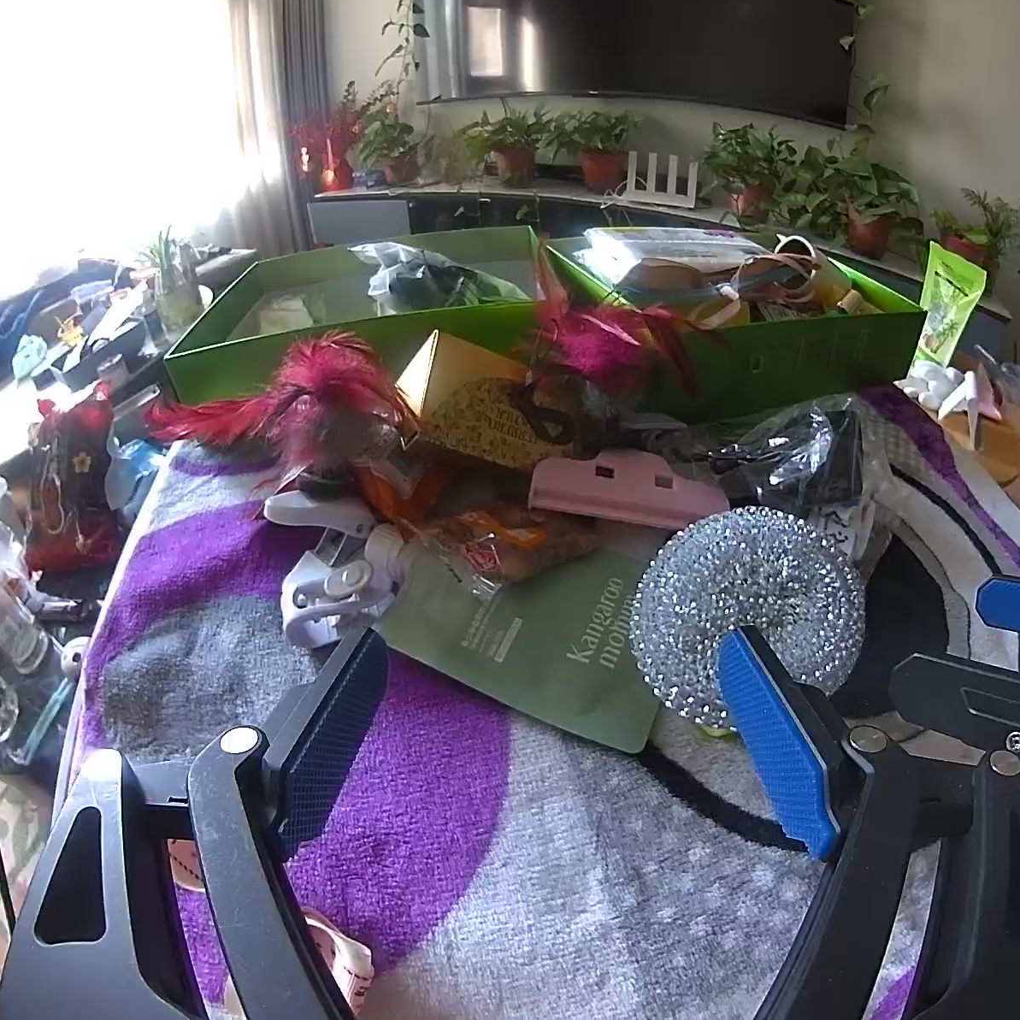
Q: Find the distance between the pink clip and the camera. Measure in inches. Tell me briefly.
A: The camera depth at the pink clip is 9.8 in.
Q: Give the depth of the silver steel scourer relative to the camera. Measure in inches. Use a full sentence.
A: The silver steel scourer appears at a camera distance of 6.0 in.
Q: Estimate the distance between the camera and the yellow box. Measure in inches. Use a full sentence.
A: Seen from the camera, the yellow box lies at a depth of 9.4 in.
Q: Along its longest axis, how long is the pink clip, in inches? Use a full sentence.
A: The maximum extent of the pink clip is roughly 3.9 in.
